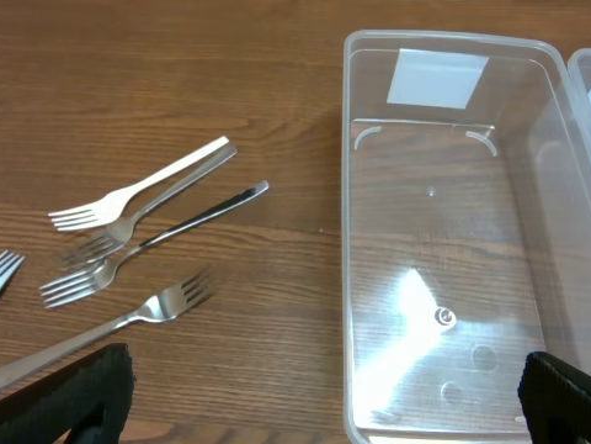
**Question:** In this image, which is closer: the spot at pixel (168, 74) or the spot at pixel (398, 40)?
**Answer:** spot at pixel (398, 40)

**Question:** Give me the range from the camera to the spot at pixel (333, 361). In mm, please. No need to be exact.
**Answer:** 305

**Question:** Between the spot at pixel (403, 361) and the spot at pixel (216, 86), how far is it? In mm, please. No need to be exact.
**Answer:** 333

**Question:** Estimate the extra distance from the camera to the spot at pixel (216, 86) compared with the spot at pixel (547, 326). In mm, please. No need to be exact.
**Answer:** 128

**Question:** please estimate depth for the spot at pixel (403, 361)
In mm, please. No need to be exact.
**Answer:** 302

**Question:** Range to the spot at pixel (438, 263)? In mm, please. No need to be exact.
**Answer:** 339

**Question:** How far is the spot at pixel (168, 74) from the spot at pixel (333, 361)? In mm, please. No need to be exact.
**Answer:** 346

